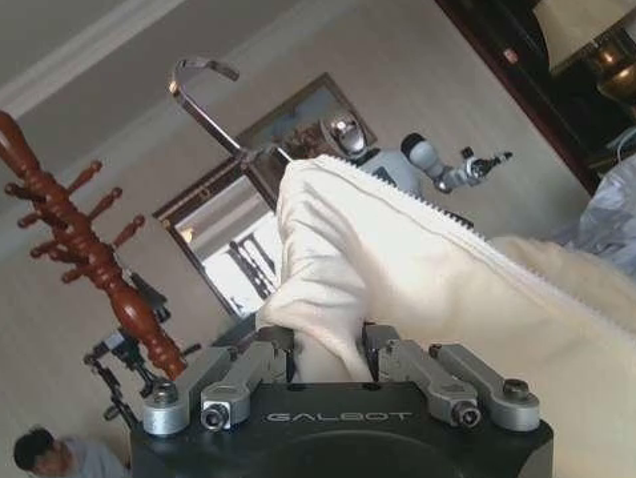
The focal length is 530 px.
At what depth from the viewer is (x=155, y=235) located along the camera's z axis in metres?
3.522

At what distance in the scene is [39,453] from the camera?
8.749 feet

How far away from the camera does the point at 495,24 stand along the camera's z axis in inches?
142.60

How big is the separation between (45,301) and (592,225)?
10.942ft

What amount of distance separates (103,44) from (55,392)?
7.506 feet

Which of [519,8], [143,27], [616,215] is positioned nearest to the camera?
[616,215]

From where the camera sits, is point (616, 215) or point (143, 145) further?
point (143, 145)

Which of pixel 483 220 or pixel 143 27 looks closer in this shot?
pixel 143 27

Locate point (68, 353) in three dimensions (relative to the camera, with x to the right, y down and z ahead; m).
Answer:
(-1.676, 0.769, 3.474)

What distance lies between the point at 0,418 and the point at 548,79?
433.5cm

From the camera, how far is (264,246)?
354.0 cm

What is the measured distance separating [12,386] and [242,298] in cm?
165.1

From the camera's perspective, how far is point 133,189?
11.677 feet

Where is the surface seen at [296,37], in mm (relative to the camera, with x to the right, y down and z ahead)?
(-157, -1437, 3686)

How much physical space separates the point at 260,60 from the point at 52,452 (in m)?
2.744

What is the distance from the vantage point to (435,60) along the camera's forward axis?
3.726 m

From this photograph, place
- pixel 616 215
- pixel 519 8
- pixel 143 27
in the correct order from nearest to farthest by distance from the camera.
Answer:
1. pixel 616 215
2. pixel 143 27
3. pixel 519 8

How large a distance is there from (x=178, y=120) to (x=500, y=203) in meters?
2.323

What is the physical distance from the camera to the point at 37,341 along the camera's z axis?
3.467 m

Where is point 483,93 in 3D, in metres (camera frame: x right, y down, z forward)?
(1.173, -1.031, 3.726)

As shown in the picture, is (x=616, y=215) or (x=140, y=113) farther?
(x=140, y=113)

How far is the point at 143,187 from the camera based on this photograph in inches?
140.29

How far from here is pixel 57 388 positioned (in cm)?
345.9
